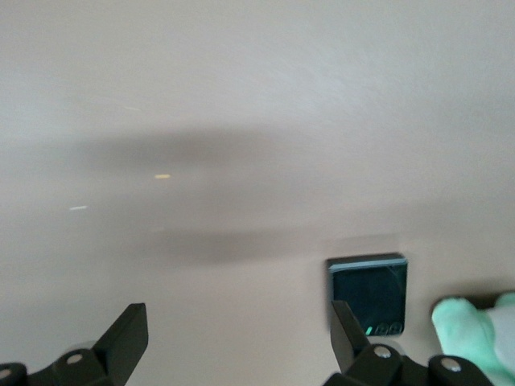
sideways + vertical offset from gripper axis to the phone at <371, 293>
11.6 centimetres right / 4.7 centimetres down
